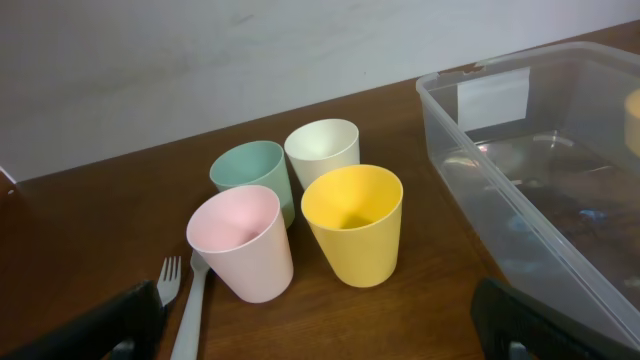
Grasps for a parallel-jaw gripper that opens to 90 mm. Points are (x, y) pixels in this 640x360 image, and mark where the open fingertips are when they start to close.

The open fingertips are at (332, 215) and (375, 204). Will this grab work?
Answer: No

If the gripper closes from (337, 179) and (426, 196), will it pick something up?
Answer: No

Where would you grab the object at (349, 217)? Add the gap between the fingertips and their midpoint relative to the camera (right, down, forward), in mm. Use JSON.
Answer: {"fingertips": [[303, 232], [411, 209]], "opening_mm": 90, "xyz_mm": [28, 33, 265]}

